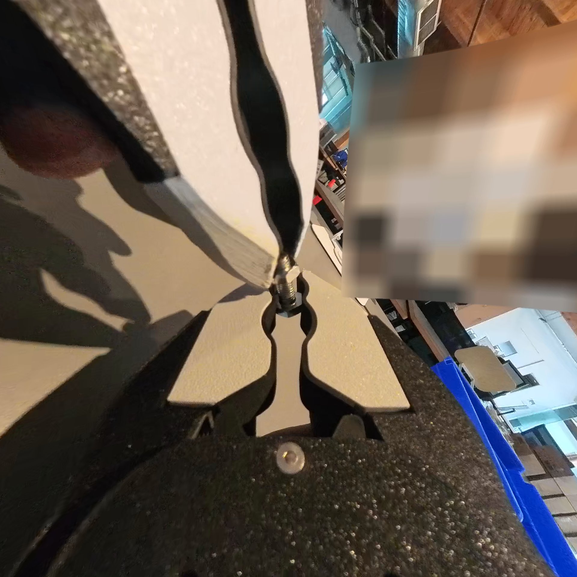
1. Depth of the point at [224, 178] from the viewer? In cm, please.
I'd estimate 6.2 cm.
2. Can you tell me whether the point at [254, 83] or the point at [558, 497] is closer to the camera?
That's the point at [254, 83].
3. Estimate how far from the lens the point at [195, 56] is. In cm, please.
The point at [195, 56] sits about 5.0 cm away.
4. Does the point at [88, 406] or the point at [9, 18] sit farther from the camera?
The point at [88, 406] is deeper.
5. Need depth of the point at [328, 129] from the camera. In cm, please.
376.9 cm.
